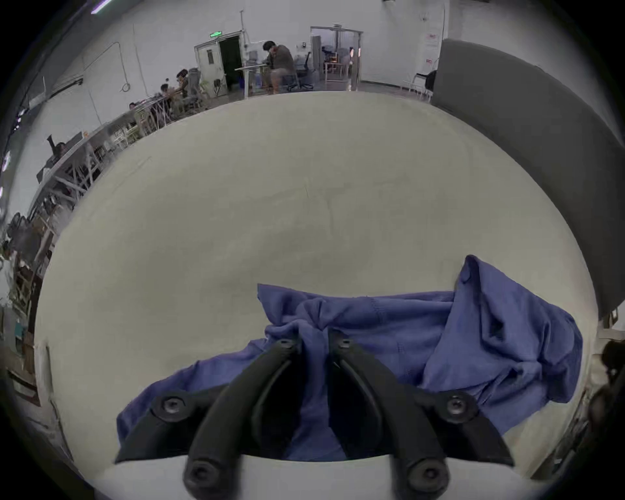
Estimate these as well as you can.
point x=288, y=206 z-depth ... 23.9 cm.
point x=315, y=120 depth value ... 41.6 cm.
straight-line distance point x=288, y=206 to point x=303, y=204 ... 2.0 cm.
